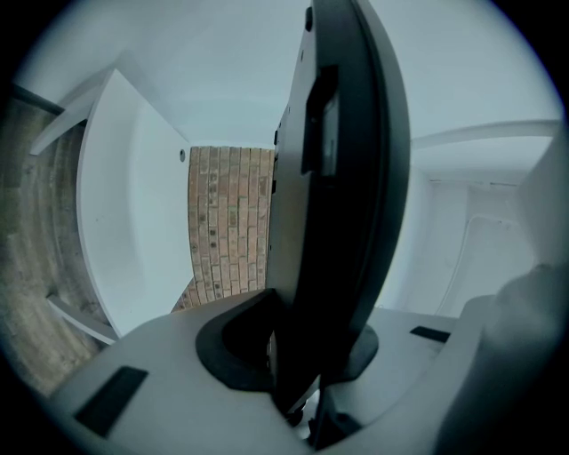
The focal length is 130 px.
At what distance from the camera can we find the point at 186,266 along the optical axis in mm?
779

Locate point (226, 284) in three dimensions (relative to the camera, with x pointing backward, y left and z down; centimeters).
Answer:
(-97.7, 48.1, 46.6)

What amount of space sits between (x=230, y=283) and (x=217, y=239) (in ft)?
1.209

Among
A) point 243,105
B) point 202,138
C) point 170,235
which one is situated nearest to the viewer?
point 243,105

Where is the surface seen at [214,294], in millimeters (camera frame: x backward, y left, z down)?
(-960, 586, 556)

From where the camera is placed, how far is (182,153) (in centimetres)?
64.8

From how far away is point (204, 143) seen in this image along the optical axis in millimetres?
755

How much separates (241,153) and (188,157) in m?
0.362

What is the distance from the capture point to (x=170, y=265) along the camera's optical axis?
585 mm

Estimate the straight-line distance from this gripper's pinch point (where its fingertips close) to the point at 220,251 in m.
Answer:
0.962

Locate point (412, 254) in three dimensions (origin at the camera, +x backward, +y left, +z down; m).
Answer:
(-0.564, -0.666, 0.151)

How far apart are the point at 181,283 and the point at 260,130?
1048 mm

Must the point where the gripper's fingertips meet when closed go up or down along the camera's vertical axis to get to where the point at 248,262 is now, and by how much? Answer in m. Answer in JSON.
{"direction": "down", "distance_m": 0.227}

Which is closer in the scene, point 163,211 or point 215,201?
point 163,211

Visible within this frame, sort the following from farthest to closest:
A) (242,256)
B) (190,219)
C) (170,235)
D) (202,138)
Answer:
(242,256)
(190,219)
(202,138)
(170,235)

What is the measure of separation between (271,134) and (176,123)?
21.39 inches

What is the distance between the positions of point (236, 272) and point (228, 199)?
553 millimetres

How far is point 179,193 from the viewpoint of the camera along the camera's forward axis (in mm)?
678

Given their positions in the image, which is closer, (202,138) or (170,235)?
(170,235)

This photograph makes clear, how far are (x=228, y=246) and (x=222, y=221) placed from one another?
0.614 feet

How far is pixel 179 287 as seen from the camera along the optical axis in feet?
2.133

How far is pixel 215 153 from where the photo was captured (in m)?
0.804

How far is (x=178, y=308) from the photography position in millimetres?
881

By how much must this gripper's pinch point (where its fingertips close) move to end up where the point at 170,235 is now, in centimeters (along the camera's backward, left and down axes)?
(-49.0, 63.7, -0.6)

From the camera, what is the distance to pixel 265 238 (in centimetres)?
101.7
